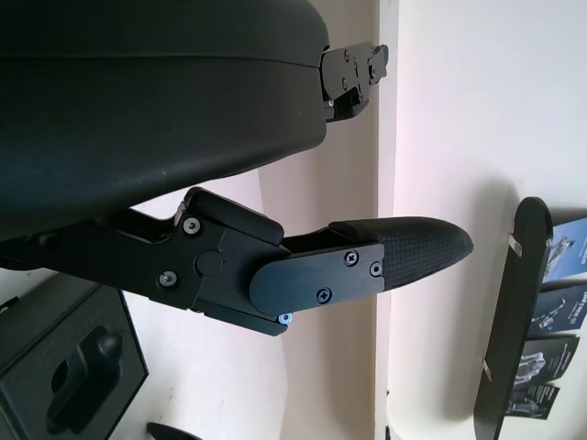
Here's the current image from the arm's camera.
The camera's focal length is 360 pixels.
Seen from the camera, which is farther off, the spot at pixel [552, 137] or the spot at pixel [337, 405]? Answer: The spot at pixel [337, 405].
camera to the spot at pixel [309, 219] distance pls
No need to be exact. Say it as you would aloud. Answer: Six hundred ninety-nine millimetres.
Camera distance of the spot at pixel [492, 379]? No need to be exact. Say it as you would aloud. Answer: Nine hundred ninety-two millimetres.
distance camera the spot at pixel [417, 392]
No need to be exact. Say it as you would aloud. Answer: One thousand fifty-seven millimetres.
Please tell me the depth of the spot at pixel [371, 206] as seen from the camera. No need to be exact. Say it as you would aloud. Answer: Six hundred eighty millimetres.
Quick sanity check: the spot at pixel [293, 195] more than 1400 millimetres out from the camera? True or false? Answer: False.
